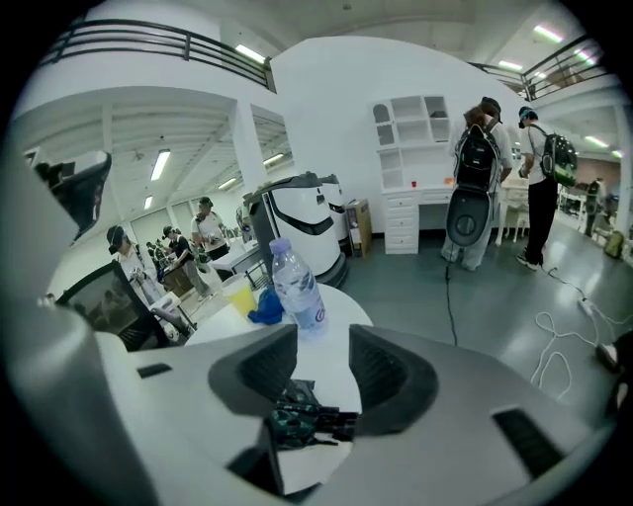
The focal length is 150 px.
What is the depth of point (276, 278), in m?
0.219
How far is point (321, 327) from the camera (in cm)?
26.0
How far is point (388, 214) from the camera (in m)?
1.570
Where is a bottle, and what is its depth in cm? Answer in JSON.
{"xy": [293, 278], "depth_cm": 21.5}
